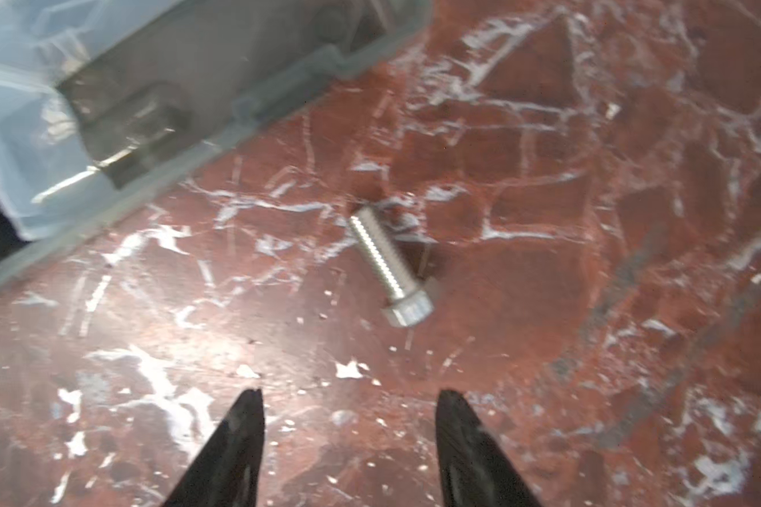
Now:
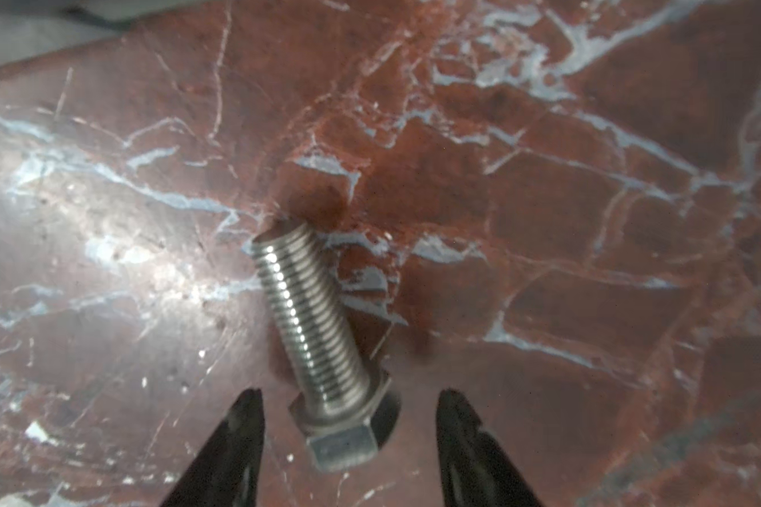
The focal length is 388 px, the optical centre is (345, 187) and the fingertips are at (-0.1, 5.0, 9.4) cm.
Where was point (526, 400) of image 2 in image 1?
[521, 270]
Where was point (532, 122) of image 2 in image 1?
[465, 113]
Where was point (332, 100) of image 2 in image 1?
[363, 134]
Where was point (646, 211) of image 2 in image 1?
[543, 139]
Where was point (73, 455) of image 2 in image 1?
[268, 382]
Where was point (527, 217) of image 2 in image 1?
[480, 161]
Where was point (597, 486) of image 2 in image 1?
[589, 318]
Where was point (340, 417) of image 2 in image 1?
[405, 297]
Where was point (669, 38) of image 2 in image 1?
[517, 52]
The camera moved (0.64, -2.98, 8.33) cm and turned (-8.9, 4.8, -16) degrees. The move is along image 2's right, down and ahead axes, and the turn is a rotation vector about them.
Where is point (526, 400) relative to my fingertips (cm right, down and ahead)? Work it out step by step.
Match in image 1: (521, 270)
Lens distortion: small
Corrected for the turn = (521, 270) rotated by (8.9, -4.8, 16) degrees = (460, 246)
Disparity in y = 246 − 400 = -154 px
Pixels from centre = 246 − 187 = 59 px
Depth = (focal length × move down − pixels from centre × move ahead) ÷ disparity = (388 × (-2.98) − 59 × 8.33) ÷ (-154) = (-1156.24 − 491.47) ÷ (-154) = -1647.71 ÷ (-154) = 10.7 cm
Right of the camera ≈ 5.0 cm
Down from the camera ≈ 5.5 cm
From the fingertips = (right, down, depth) − fingertips = (5.0, 5.5, 10.7) − (-0.1, 5.0, 9.4) = (5.1, 0.5, 1.3) cm
If I closed now, would that point be between the fingertips? no
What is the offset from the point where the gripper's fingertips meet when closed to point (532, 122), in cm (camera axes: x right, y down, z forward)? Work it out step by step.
Match in image 1: (465, 113)
Lens distortion: small
Corrected for the turn = (465, 113) rotated by (8.9, -4.8, 16) degrees = (458, 84)
Disparity in x = 458 − 532 = -74 px
Pixels from centre = 458 − 345 = 113 px
Depth = (focal length × move right − pixels from centre × move ahead) ÷ disparity = (388 × 0.64 − 113 × 8.33) ÷ (-74) = (248.32 − 941.29) ÷ (-74) = -692.97 ÷ (-74) = 9.4 cm
Right of the camera = (x − centre x) × depth ÷ focal length = (532 − 345) × 9.4 ÷ 388 = 4.5 cm
Down from the camera = (y − centre y) × depth ÷ focal length = (122 − 187) × 9.4 ÷ 388 = -1.6 cm
From the fingertips = (right, down, depth) − fingertips = (4.5, -1.6, 9.4) − (-0.1, 5.0, 9.4) = (4.6, -6.6, 0.0) cm
If I closed now, would that point be between the fingertips? no
